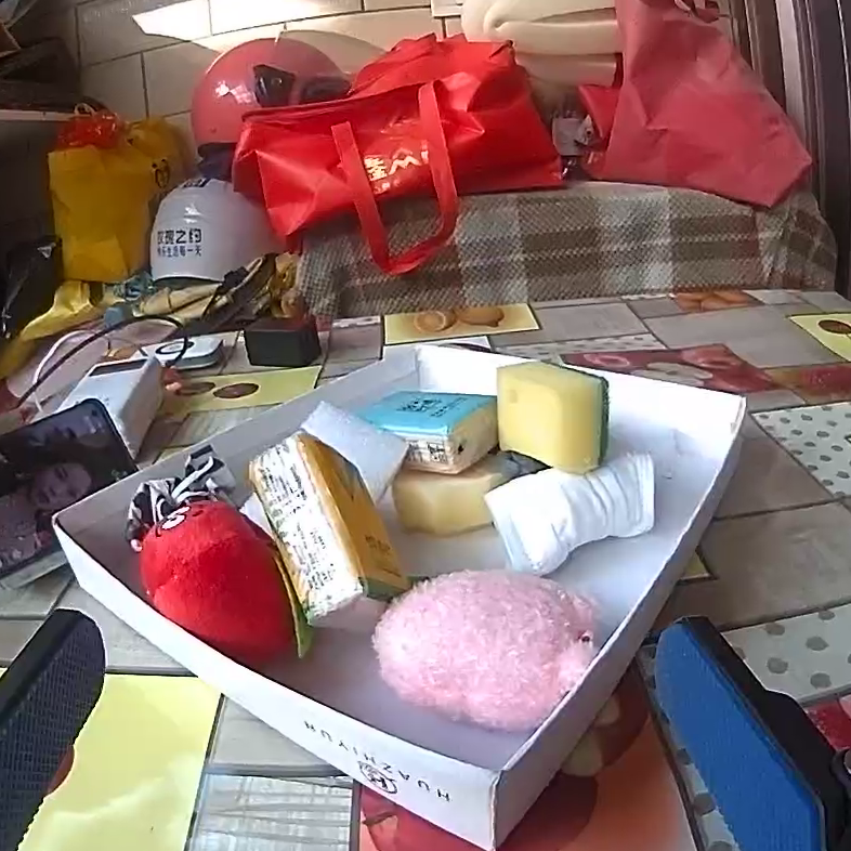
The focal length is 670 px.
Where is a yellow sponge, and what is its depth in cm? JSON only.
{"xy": [551, 413], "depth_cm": 28.1}
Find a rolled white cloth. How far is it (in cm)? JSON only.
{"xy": [572, 507], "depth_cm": 27.6}
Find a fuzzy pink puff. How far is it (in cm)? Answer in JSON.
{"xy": [481, 647], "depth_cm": 19.4}
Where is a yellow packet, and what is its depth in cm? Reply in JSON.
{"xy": [328, 539], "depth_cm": 23.0}
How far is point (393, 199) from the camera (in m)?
0.781
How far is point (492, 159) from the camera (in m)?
0.766
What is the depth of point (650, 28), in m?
0.669
